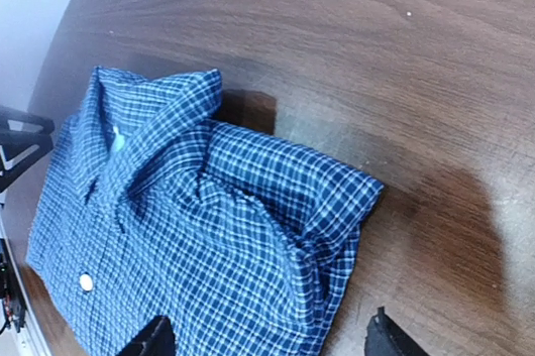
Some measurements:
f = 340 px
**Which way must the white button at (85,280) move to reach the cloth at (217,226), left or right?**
Right

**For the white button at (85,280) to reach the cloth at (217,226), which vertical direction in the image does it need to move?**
Up

